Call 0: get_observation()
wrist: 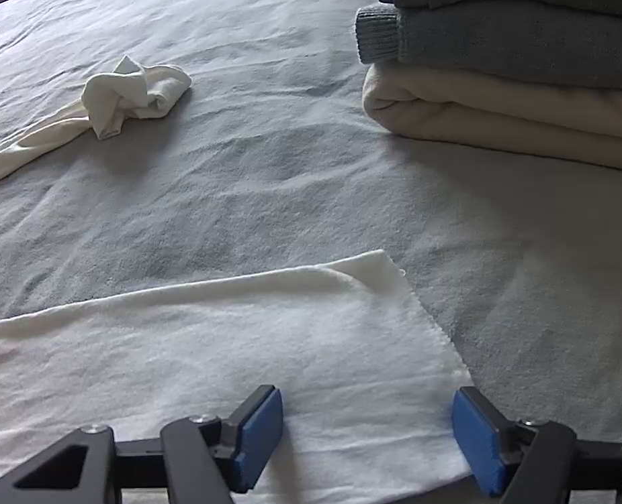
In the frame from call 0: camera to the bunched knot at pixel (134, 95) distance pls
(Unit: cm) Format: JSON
{"estimate_cm": 31.8}
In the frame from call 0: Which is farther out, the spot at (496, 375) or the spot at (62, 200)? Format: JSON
{"estimate": "spot at (62, 200)"}
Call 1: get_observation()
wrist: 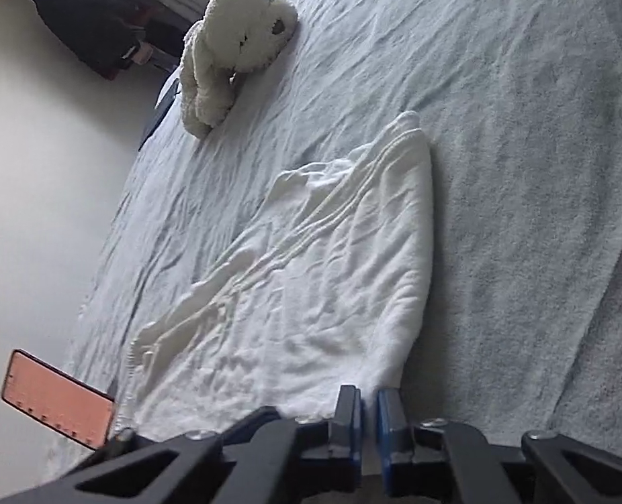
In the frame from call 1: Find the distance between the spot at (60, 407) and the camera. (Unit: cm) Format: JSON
{"estimate_cm": 54.5}
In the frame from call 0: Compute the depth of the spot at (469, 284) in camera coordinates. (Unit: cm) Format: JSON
{"estimate_cm": 19.0}
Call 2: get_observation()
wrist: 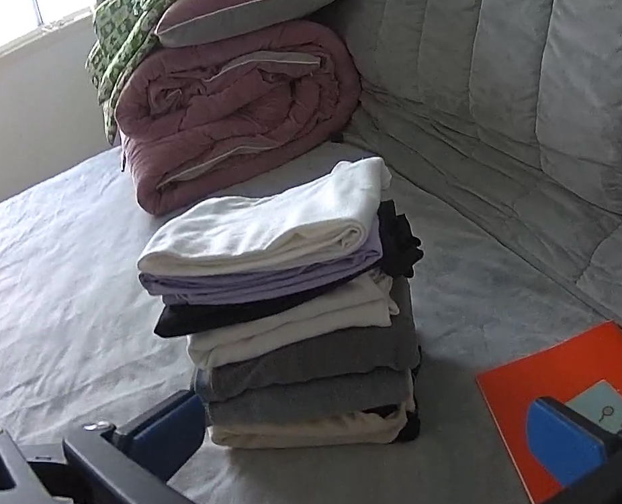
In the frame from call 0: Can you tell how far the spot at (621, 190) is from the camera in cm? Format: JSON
{"estimate_cm": 22.3}
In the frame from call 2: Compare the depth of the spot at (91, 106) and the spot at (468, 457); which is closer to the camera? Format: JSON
{"estimate": "spot at (468, 457)"}
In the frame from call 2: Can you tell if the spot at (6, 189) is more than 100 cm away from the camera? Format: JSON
{"estimate": true}
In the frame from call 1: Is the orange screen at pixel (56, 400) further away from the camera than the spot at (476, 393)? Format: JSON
{"estimate": true}
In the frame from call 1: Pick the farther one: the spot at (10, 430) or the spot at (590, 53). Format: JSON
{"estimate": "spot at (10, 430)"}
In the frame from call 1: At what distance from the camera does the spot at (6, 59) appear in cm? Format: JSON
{"estimate_cm": 209.2}
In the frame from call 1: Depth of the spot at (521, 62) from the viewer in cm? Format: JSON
{"estimate_cm": 19.5}
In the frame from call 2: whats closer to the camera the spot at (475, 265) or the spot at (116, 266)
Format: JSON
{"estimate": "spot at (475, 265)"}
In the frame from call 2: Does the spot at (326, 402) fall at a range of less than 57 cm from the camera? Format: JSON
{"estimate": true}
